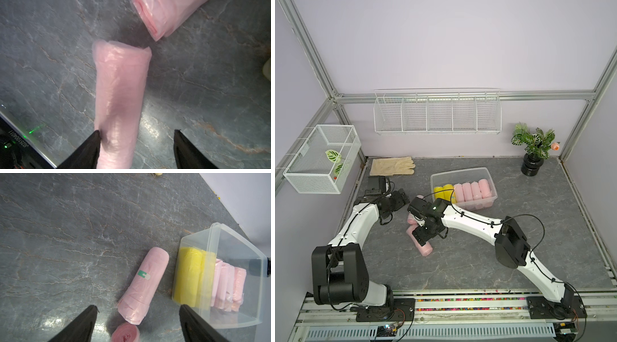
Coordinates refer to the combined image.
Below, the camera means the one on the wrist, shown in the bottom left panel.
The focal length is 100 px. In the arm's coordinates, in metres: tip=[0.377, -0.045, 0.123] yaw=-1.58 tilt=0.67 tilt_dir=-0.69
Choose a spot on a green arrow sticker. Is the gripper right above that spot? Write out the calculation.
Green arrow sticker: at (144, 274)
Where the gripper would land: (112, 284)
Error right in the picture ≈ 0.051 m
Error up in the picture ≈ 0.019 m
Picture right, in the arm's axes = (cos(yaw), sin(yaw)) = (cos(-1.58), sin(-1.58)) = (-0.009, -1.000)
Picture up, in the arm's axes = (-sin(yaw), cos(yaw)) = (1.000, -0.009)
Move = error right · picture right + error up · picture up = 0.051 · (-0.009, -1.000) + 0.019 · (1.000, -0.009) = (0.019, -0.051) m
New position = tip + move = (0.377, -0.045) + (0.019, -0.051) = (0.396, -0.096) m
Length of the move = √(0.019² + (-0.051)²) = 0.054 m
Lined up (within 0.02 m)? 0.054 ≥ 0.02, so no
